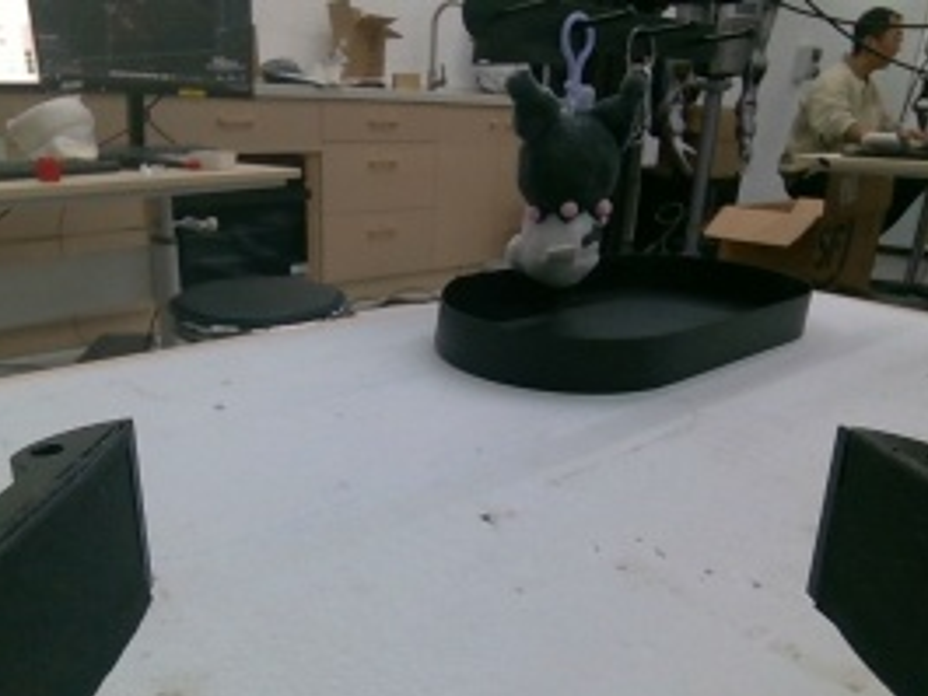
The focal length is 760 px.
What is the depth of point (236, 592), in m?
0.227
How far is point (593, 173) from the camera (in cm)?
46.9
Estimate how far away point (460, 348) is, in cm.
41.8
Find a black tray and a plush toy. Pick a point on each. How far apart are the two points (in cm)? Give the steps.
Black tray: at (642, 299), depth ≈ 58.8 cm
Plush toy: at (576, 141), depth ≈ 46.2 cm
Difference across the image ≈ 11.0 cm
Depth difference = 58.8 − 46.2 = 12.6 cm
Distance = √(difference across the image² + depth difference²) = √(11.0² + 12.6²) = 16.7 cm
